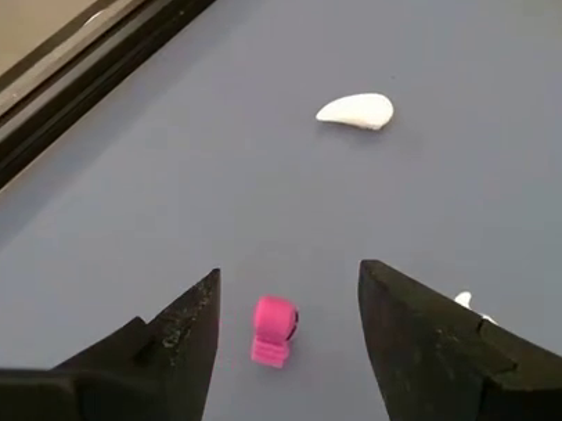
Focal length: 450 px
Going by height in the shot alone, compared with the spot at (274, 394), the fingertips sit higher.
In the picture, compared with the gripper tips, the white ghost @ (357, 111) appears higher.
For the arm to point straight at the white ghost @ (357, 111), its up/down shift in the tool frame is 2.8 centimeters up.
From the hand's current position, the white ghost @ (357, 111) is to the right.
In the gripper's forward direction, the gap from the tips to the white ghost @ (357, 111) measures 9.4 centimeters.
